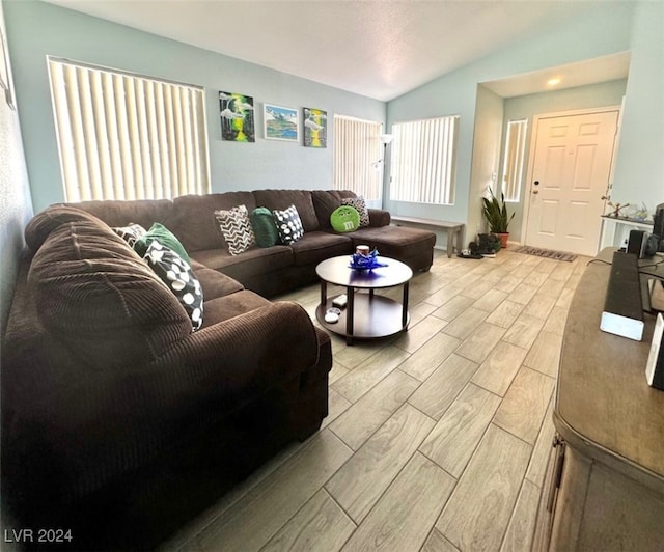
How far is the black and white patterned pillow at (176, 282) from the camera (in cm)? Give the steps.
Edge pixels: (150, 243), (203, 319)
Real span ≈ 39.7 cm
Apparent span = √((203 − 150)² + (319 − 243)²) = 93 px
Focal length ≈ 340 px
Distance = focal length × real span / apparent span = 340 × 39.7 / 93 = 145.1 cm
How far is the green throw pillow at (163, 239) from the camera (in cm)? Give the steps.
Edge pixels: (133, 248), (190, 258)
Real span ≈ 31.0 cm
Apparent span = √((190 − 133)² + (258 − 248)²) = 58 px
Distance = focal length × real span / apparent span = 340 × 31.0 / 58 = 181.7 cm
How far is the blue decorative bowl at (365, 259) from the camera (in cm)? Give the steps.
Edge pixels: (350, 267), (385, 263)
Real span ≈ 26.7 cm
Apparent span = √((385 − 350)² + (267 − 263)²) = 35 px
Distance = focal length × real span / apparent span = 340 × 26.7 / 35 = 259.4 cm
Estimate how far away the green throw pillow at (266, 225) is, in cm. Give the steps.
Edge pixels: (259, 207), (269, 247)
Real span ≈ 38.7 cm
Apparent span = √((269 − 259)² + (247 − 207)²) = 41 px
Distance = focal length × real span / apparent span = 340 × 38.7 / 41 = 320.9 cm
